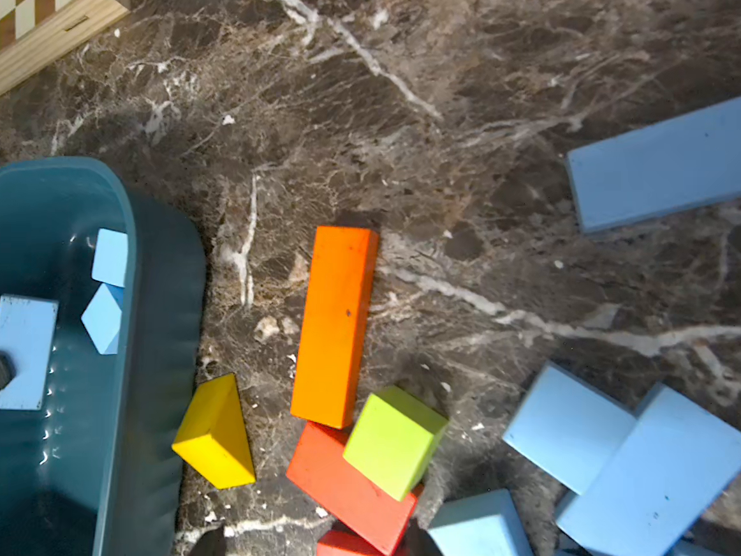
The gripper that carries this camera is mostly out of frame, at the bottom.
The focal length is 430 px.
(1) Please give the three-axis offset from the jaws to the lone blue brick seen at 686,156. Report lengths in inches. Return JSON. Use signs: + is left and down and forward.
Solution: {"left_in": -5.0, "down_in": -2.5, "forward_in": 3.6}
